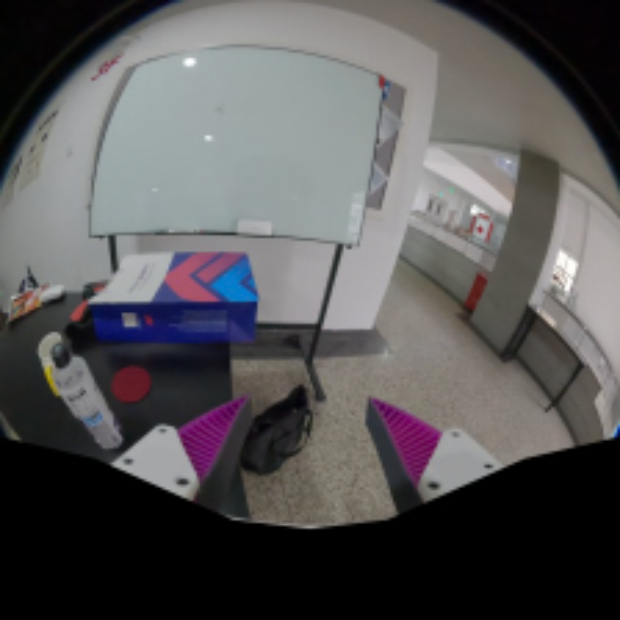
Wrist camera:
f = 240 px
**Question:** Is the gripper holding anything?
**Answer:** No, the gripper is open and holding nothing.

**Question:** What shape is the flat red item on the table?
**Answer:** It is round, like a disc.

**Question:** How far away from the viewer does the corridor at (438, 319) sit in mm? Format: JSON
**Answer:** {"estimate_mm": 2708}

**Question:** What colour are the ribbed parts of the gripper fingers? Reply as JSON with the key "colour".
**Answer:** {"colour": "purple"}

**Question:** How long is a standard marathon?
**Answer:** About 42.2 kilometres

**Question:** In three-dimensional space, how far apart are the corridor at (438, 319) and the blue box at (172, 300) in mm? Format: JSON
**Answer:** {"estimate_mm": 2945}

